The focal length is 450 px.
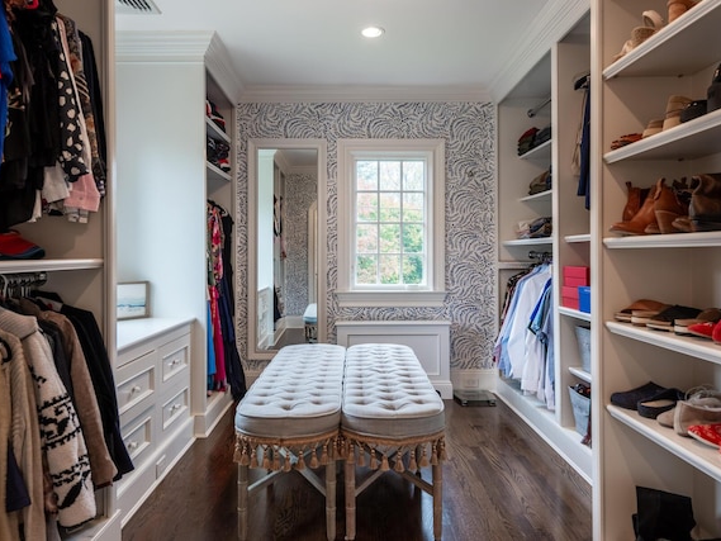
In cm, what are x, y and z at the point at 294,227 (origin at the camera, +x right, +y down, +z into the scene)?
(-58, -38, 394)

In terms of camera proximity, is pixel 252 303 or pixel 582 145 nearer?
pixel 582 145

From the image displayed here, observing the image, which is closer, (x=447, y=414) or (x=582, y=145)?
(x=582, y=145)

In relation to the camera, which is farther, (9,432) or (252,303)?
(252,303)

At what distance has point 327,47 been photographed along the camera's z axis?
3053 millimetres

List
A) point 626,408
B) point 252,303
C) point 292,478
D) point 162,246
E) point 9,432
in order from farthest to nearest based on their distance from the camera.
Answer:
point 252,303 > point 162,246 > point 292,478 > point 626,408 > point 9,432

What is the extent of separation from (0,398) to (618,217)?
2.04m

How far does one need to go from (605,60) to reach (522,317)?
73.3 inches

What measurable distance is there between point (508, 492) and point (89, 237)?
7.17 feet

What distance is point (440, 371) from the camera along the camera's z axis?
377 centimetres

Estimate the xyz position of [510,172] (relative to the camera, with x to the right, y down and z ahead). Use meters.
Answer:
(1.24, -0.81, 3.79)

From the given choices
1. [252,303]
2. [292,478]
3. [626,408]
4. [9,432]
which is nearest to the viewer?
[9,432]

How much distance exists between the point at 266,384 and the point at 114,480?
783mm

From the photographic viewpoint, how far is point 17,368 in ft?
3.76

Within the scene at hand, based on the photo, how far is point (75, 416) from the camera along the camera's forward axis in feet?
4.24

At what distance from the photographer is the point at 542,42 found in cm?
284

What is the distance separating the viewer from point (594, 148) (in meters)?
1.74

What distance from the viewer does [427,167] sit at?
3.95 metres

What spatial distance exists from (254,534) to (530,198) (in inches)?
112

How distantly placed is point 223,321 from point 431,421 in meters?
1.97

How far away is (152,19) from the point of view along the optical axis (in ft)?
8.67

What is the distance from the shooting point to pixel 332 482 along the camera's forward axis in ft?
5.96

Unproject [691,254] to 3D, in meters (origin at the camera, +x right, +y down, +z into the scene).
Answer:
(1.25, -0.06, 1.75)
